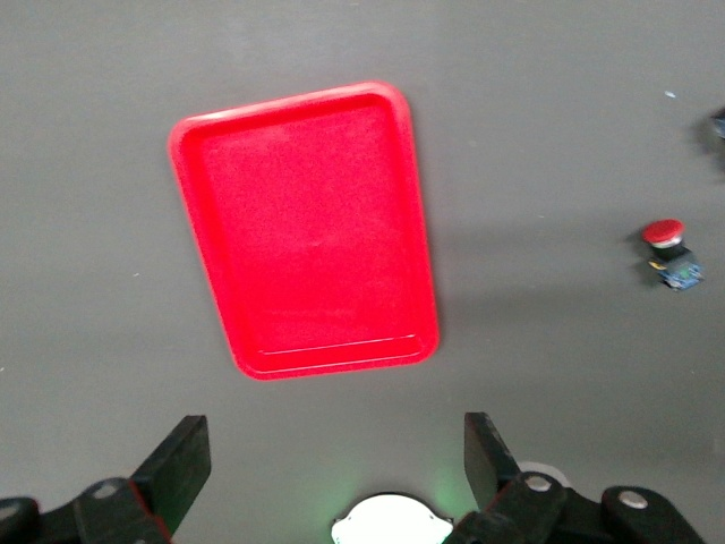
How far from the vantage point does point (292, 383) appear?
1.988 ft

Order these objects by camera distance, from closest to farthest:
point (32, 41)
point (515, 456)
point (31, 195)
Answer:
1. point (32, 41)
2. point (31, 195)
3. point (515, 456)

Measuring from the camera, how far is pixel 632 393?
0.57 m

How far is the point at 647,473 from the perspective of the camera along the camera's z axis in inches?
24.19

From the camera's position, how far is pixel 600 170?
0.48 metres

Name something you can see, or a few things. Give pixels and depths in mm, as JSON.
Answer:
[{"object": "red tray", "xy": [307, 227], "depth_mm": 529}]

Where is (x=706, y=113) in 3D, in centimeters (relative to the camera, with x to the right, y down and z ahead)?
(35.8, -17.2, 45.9)

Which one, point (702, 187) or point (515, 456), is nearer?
point (702, 187)

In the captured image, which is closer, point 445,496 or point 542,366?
point 542,366

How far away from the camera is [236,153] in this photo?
1.658 ft

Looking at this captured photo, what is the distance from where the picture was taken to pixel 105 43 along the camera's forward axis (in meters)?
0.47

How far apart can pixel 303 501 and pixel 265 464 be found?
88 millimetres

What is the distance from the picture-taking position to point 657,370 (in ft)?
1.84

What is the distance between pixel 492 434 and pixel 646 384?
556 mm

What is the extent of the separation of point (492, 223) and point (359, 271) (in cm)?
16.8

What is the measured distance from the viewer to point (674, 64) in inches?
17.53

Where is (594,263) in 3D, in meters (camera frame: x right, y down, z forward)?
(0.272, -0.016, 0.521)

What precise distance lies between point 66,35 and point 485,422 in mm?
583
